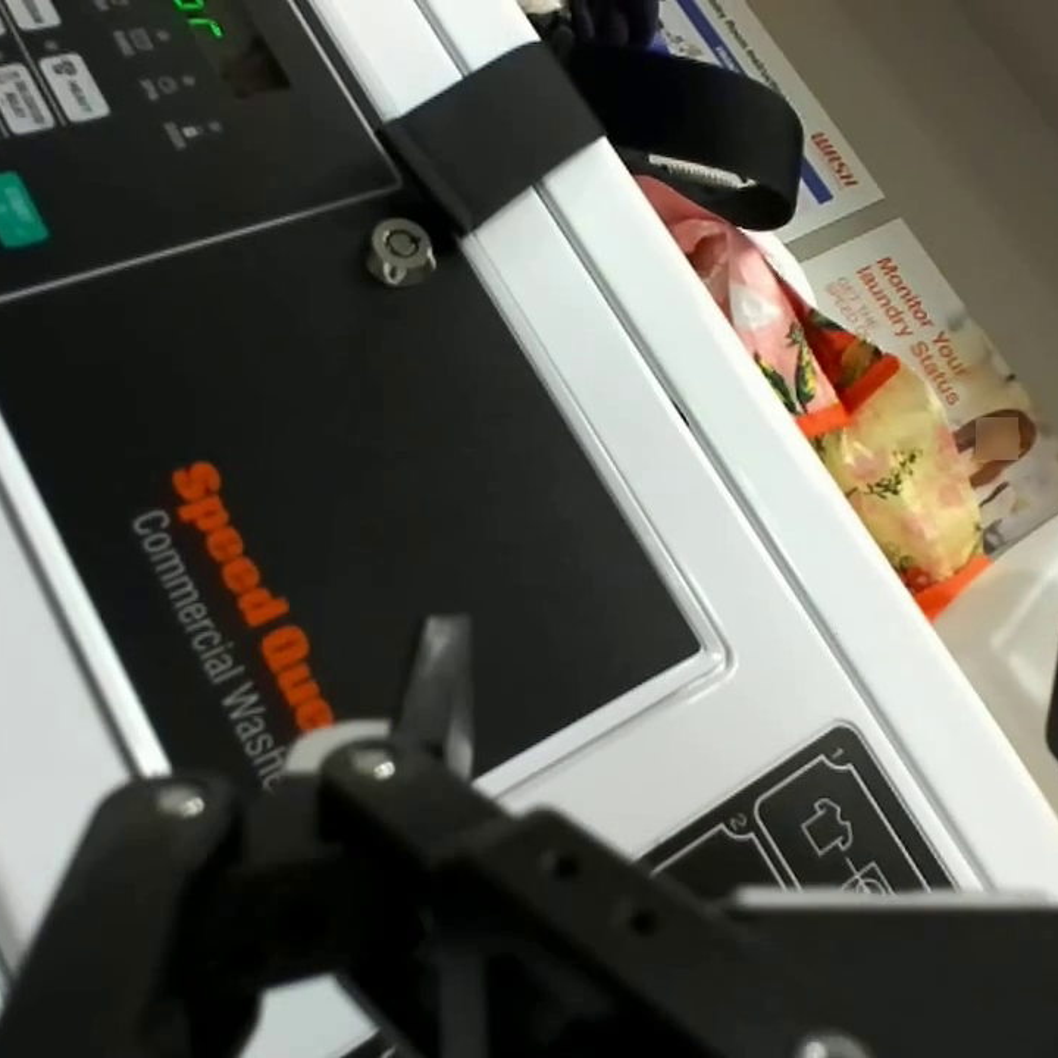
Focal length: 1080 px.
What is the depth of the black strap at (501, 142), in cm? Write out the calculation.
Real span: about 4.1 cm
Edge pixels: (459, 81), (531, 186)
Apparent span = sqrt((531 - 459)^2 + (186 - 81)^2) = 127 px
Depth = focal length * real span / apparent span = 1080 * 4.1 / 127 = 34.9 cm
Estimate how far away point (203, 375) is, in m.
0.286
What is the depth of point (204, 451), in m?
0.278
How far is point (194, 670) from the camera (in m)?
0.256
